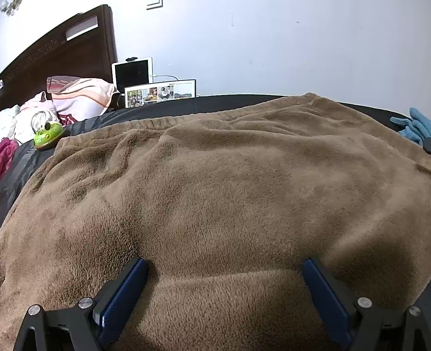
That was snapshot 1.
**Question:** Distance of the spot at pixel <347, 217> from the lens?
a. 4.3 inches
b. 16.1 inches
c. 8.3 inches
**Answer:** a. 4.3 inches

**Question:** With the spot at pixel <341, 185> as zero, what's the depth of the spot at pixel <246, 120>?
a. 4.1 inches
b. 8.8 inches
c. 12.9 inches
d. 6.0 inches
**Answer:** a. 4.1 inches

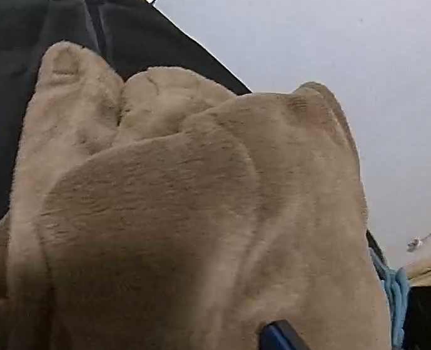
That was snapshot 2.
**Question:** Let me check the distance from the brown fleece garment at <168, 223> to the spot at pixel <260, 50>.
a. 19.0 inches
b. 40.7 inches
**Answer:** b. 40.7 inches

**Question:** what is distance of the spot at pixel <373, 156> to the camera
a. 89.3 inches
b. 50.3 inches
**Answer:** b. 50.3 inches

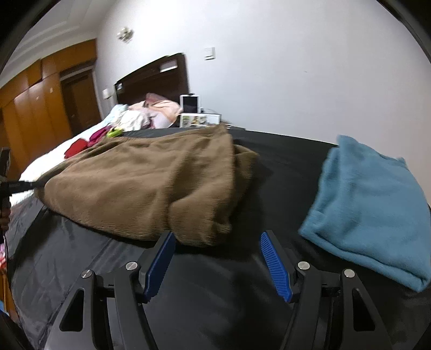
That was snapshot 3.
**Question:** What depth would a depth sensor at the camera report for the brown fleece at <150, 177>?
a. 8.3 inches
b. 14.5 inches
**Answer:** a. 8.3 inches

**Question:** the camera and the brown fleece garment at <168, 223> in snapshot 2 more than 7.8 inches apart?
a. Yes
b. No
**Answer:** b. No

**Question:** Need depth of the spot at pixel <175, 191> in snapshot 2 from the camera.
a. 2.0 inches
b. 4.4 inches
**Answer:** b. 4.4 inches

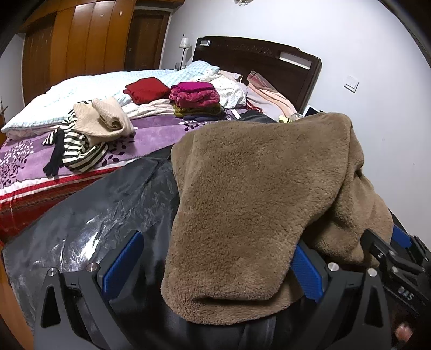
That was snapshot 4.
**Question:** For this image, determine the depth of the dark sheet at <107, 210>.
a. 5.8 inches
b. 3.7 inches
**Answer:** a. 5.8 inches

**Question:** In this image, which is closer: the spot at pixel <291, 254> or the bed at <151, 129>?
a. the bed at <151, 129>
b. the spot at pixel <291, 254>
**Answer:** b. the spot at pixel <291, 254>

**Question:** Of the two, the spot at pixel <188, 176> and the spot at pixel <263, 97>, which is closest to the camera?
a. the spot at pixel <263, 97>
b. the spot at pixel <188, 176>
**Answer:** b. the spot at pixel <188, 176>

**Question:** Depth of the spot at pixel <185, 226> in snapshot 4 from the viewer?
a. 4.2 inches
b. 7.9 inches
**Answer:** a. 4.2 inches

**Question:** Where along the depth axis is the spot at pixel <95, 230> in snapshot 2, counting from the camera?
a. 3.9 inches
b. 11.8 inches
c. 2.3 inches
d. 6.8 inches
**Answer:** a. 3.9 inches

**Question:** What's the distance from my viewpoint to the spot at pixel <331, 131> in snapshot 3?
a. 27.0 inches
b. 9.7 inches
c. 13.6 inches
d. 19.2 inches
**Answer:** a. 27.0 inches

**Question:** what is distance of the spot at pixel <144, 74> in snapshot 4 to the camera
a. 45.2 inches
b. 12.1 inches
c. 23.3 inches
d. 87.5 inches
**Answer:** a. 45.2 inches

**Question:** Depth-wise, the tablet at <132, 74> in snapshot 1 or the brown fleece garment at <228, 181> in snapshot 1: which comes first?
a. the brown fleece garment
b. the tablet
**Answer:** a. the brown fleece garment

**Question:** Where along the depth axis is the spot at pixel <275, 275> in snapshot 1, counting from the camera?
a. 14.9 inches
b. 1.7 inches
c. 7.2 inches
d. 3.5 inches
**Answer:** d. 3.5 inches

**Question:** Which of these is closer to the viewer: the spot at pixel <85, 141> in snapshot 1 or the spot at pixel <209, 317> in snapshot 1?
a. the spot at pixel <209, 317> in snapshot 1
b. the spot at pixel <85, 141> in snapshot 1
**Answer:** a. the spot at pixel <209, 317> in snapshot 1

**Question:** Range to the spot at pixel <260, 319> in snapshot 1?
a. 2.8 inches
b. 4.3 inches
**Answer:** a. 2.8 inches

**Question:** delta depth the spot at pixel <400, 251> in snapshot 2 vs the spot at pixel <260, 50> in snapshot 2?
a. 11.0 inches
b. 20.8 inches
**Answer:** b. 20.8 inches

